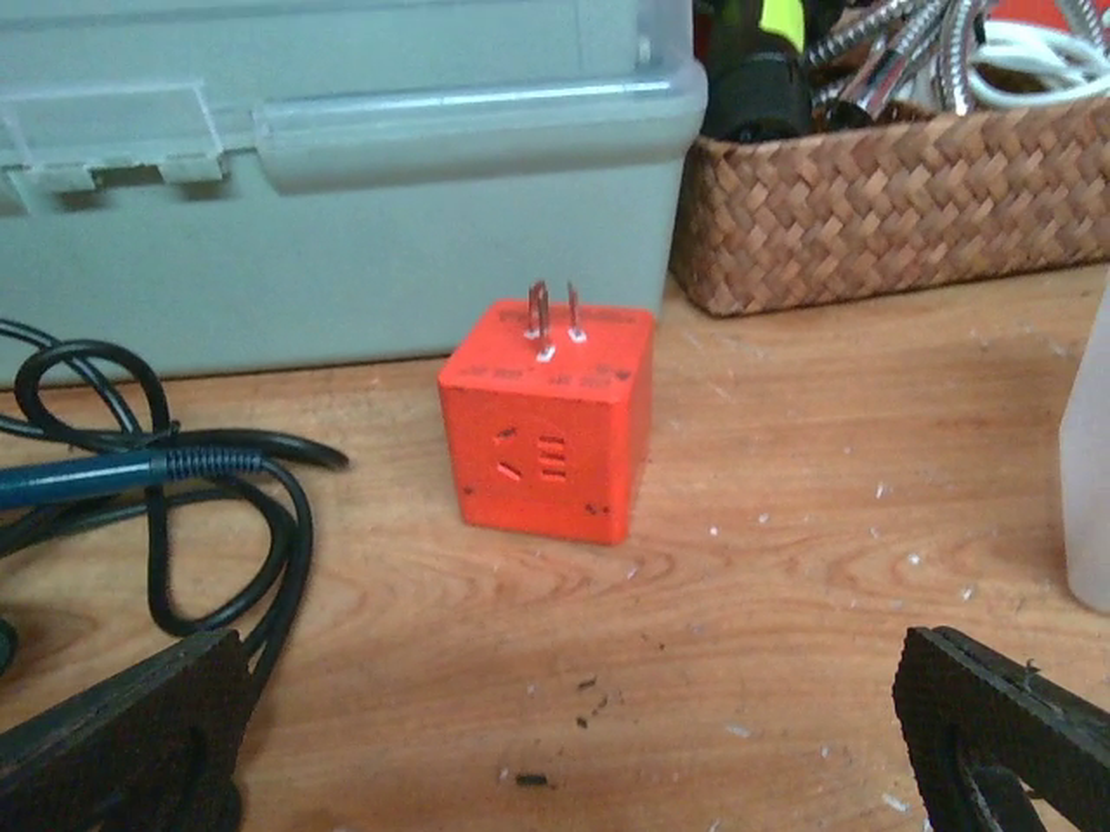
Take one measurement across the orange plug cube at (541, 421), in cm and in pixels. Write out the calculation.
Physical size: about 7.9 cm
Edge pixels: (527, 533), (556, 304)
Size in the image = sqrt((556 - 527)^2 + (533 - 304)^2) = 231 px
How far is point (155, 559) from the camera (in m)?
0.226
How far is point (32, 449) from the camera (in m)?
0.288
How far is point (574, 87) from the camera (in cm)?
24.3
